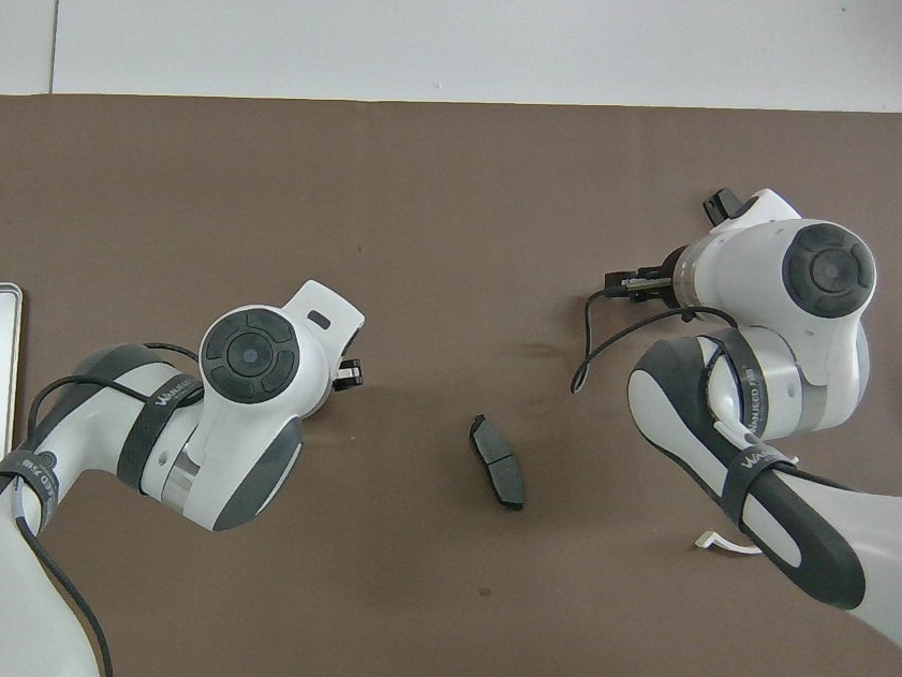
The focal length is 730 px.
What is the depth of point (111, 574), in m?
0.849
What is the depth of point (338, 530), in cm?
85.6
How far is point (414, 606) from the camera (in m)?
0.849
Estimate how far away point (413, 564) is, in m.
0.853
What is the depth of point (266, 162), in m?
0.923
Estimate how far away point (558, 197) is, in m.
0.919
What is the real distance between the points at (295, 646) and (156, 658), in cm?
15.8
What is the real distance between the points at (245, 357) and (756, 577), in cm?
68.3
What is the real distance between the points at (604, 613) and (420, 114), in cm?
64.4
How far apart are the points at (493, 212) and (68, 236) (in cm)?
52.4
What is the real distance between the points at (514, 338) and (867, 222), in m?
0.464
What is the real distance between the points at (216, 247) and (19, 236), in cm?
24.0
